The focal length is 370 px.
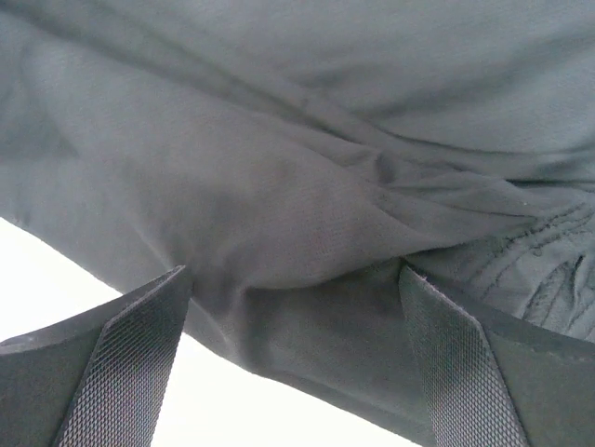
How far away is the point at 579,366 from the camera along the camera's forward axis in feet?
0.174

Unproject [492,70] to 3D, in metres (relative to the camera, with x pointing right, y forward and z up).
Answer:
(0.067, 0.125, 0.054)

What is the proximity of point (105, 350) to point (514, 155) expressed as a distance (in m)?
0.140

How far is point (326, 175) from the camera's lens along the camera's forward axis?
0.138 meters

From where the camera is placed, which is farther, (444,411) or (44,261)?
(44,261)

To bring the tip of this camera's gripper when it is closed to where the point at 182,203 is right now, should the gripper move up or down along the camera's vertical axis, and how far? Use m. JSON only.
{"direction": "up", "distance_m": 0.029}

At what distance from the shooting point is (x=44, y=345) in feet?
0.228

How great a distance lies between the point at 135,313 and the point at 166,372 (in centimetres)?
3.4

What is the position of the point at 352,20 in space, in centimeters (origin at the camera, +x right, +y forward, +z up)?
(2.0, 13.1, 7.5)

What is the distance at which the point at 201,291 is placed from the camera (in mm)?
159

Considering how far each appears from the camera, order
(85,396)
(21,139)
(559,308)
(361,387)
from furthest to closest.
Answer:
(21,139) > (361,387) > (559,308) > (85,396)

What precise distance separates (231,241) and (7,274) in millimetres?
143

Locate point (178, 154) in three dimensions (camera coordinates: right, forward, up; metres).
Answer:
(-0.049, 0.150, 0.030)

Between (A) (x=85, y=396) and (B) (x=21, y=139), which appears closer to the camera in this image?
(A) (x=85, y=396)

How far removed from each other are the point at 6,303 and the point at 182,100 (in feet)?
0.531

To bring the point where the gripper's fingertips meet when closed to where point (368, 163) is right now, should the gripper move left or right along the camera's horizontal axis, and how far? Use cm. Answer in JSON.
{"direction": "right", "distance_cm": 2.8}

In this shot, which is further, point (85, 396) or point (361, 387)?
point (361, 387)

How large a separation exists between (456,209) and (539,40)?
0.062 metres

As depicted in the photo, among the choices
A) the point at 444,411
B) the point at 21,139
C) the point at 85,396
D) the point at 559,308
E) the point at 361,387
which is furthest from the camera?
the point at 21,139

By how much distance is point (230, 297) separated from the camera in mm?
157

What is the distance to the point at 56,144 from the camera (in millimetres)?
173

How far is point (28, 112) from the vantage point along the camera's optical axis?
17.0 cm

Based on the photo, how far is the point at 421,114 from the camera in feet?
0.439

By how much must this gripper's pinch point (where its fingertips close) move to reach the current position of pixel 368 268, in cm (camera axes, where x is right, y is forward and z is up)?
(3.0, -0.1, 0.3)

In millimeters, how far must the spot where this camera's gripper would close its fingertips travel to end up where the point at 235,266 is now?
25

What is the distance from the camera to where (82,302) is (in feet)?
0.633

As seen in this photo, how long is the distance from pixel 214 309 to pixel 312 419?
7.8 cm
